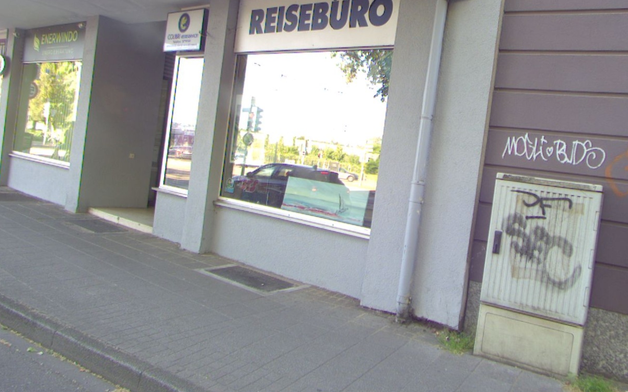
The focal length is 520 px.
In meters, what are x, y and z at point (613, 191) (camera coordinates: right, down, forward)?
(2.24, -0.03, 3.66)

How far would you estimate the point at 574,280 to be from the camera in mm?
3529

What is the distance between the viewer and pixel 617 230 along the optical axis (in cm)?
366

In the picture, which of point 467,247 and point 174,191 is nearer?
point 467,247

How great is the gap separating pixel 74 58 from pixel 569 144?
340 inches

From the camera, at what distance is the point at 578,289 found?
3514 mm

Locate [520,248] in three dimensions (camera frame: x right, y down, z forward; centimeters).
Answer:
(155, 38, 375)

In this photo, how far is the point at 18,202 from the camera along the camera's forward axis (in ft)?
31.3

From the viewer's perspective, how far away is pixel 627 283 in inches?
143

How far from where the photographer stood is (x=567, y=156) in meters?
3.83

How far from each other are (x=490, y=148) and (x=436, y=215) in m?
0.73

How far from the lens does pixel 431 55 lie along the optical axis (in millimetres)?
4526

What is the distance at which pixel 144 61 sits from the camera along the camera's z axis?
941cm

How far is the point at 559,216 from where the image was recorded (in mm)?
3591

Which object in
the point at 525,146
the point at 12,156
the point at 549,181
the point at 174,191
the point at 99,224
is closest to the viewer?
the point at 549,181

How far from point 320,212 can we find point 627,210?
3.12 meters

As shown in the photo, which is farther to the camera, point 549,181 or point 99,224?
point 99,224

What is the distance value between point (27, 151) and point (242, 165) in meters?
7.26

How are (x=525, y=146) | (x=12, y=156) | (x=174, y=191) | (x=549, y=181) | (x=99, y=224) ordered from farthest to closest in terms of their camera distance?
(x=12, y=156) > (x=99, y=224) > (x=174, y=191) > (x=525, y=146) > (x=549, y=181)

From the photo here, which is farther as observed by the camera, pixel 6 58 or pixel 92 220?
pixel 6 58

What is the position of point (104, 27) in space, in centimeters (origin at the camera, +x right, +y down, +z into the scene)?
(-342, -268, 884)

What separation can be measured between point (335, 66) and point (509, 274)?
4354 mm

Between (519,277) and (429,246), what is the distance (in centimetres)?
93
